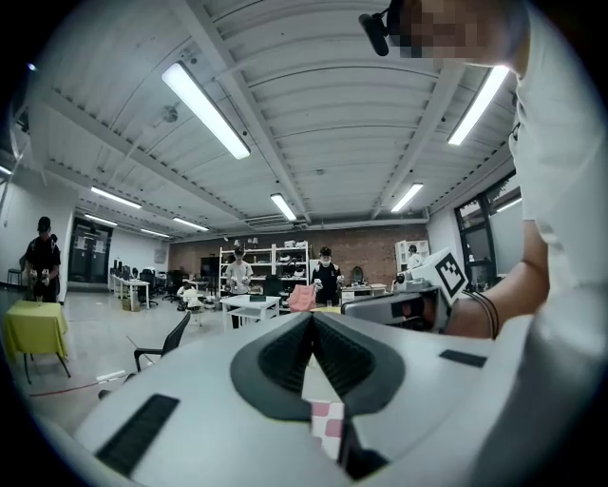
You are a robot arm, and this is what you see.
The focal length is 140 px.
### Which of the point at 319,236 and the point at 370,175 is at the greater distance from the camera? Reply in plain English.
Given the point at 319,236 and the point at 370,175, the farther one from the lens is the point at 319,236.

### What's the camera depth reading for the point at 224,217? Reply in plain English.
The point at 224,217 sits 418cm from the camera.

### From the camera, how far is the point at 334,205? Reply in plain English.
The photo places the point at 334,205 at a depth of 383cm.

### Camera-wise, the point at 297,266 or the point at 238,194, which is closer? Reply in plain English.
When the point at 297,266 and the point at 238,194 are compared by distance to the camera, the closer is the point at 238,194.

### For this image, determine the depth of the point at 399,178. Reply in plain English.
By my estimate, the point at 399,178 is 219cm from the camera.

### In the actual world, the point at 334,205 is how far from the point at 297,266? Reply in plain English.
In the real scene, the point at 334,205 and the point at 297,266 are separated by 200cm, point to point.

